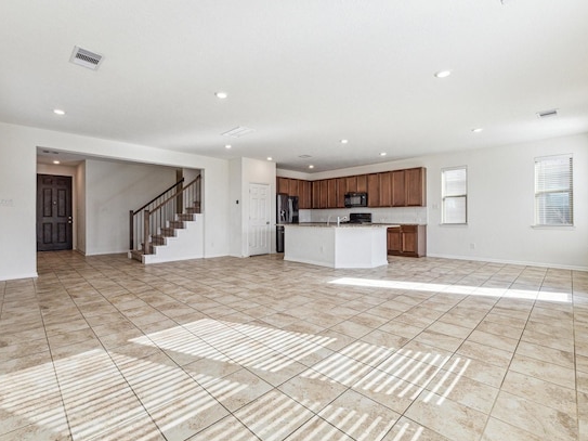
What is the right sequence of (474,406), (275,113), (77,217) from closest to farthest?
(474,406) → (275,113) → (77,217)

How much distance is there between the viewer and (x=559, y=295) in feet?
14.3

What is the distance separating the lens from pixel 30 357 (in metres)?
2.35

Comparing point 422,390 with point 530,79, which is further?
point 530,79

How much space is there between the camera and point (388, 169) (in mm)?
9089

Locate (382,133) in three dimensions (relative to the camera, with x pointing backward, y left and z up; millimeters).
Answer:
(-6084, -1723, 1691)

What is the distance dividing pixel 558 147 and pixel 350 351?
679 cm

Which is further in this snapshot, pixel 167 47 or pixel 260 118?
pixel 260 118

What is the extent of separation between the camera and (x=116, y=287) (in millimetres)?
4649

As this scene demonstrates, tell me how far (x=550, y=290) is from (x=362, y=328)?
345 cm

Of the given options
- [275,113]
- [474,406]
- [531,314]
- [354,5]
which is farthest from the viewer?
[275,113]

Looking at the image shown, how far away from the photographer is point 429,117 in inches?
200

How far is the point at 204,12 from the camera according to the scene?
2.43m

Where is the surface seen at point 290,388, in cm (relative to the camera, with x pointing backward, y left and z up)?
(-197, 2, -108)

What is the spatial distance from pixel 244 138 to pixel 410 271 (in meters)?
4.27

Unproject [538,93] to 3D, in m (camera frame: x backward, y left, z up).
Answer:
(-4.17, -3.20, 1.66)

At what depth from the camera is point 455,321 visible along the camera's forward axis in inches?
129

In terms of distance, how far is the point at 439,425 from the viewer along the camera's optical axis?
1644mm

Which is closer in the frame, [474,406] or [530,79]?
[474,406]

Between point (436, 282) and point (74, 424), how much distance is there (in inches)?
197

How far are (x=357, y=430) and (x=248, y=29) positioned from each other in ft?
9.91

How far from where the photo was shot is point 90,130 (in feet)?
18.2

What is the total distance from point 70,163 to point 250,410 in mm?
10111
